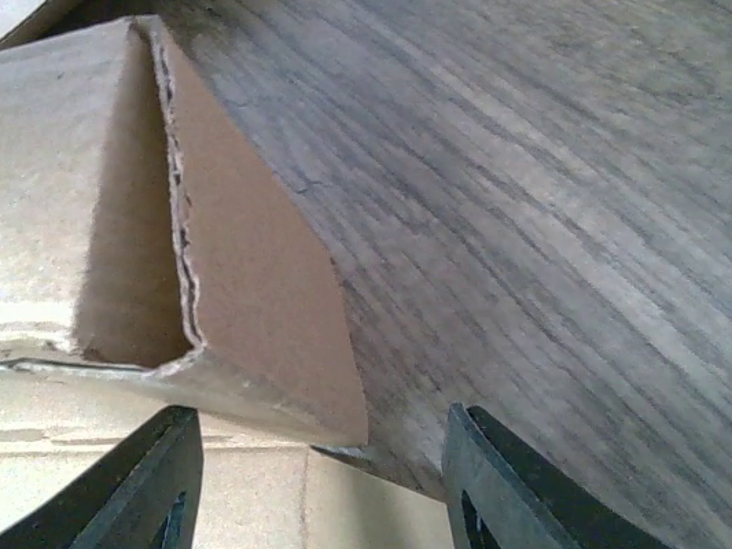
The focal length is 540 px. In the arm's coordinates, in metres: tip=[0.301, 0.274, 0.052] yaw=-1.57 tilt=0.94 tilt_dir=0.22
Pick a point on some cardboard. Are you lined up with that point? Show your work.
Cardboard: at (83, 227)
Spot straight below the gripper: (322, 437)
Gap right in the picture ≈ -0.017 m
Gap up in the picture ≈ 0.020 m
Picture right, in the arm's axes = (cos(yaw), sin(yaw)) = (cos(-1.57), sin(-1.57)) = (0.001, -1.000)
Picture up, in the arm's axes = (-sin(yaw), cos(yaw)) = (1.000, 0.001)
Move = gap right · picture right + gap up · picture up = -0.017 · (0.001, -1.000) + 0.020 · (1.000, 0.001) = (0.020, 0.017) m
Target = tip + move = (0.301, 0.274) + (0.020, 0.017) = (0.321, 0.291) m
Distance to move = √(0.020² + 0.017²) = 0.026 m
Lined up (within 0.02 m)? 0.026 ≥ 0.02, so no
